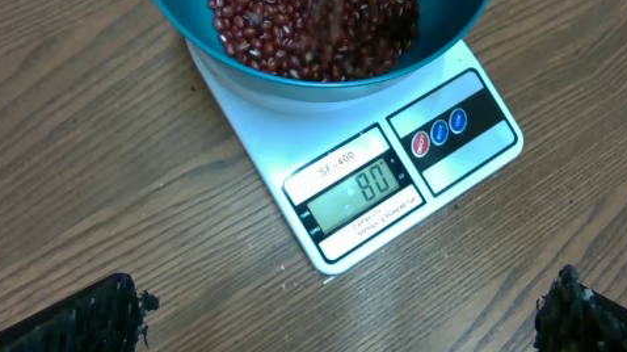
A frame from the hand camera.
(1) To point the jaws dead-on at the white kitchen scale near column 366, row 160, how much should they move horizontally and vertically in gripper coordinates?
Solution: 10 millimeters to the right, 44 millimeters down
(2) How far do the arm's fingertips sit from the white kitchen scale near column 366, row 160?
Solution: 157 millimeters
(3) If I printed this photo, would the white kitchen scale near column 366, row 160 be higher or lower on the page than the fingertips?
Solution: higher
